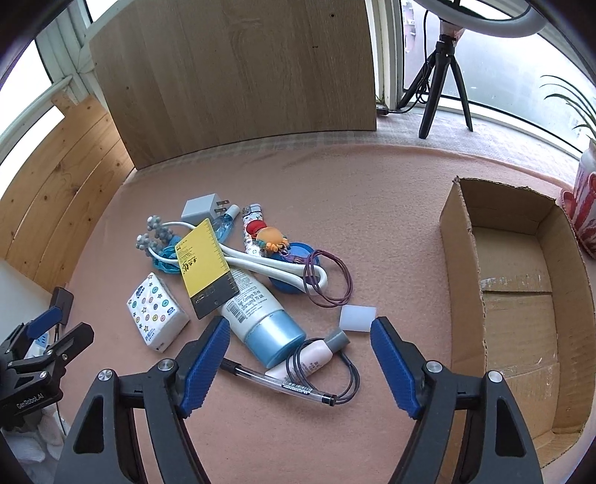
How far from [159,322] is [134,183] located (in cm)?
40.0

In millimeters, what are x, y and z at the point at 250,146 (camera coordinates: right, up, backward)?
(-84, 195, -361)

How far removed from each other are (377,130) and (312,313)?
1.038 ft

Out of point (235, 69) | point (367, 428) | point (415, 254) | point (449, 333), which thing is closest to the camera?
point (367, 428)

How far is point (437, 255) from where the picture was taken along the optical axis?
0.655ft

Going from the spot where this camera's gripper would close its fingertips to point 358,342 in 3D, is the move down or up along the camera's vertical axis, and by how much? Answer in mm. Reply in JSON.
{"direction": "down", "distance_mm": 33}

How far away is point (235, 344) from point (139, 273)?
186 mm

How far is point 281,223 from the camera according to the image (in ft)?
0.837

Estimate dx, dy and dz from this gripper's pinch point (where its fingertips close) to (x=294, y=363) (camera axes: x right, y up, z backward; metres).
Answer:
(-0.005, -0.042, -0.029)

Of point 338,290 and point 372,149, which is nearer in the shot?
point 338,290

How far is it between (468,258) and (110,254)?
483mm

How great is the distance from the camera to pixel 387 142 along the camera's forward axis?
30.5 centimetres

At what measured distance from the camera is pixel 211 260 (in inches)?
8.15

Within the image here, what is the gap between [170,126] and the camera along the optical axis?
35.3cm

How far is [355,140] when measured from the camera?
31.7 cm

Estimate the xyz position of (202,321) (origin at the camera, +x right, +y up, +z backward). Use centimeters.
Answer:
(-9.8, -6.4, -21.3)

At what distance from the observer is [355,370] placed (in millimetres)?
164

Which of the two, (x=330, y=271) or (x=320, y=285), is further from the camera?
(x=330, y=271)

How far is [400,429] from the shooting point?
13.2 centimetres

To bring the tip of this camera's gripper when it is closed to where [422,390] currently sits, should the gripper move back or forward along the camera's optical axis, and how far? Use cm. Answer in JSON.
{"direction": "back", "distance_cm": 7.0}

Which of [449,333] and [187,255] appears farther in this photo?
[187,255]

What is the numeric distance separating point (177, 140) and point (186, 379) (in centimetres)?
47.5

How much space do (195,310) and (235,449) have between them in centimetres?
13.5

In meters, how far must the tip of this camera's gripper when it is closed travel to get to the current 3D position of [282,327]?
0.047

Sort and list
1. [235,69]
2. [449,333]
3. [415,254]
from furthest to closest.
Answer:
[235,69]
[415,254]
[449,333]

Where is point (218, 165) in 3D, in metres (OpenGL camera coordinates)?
(-0.135, 0.157, -0.347)

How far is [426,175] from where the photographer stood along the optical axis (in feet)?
0.833
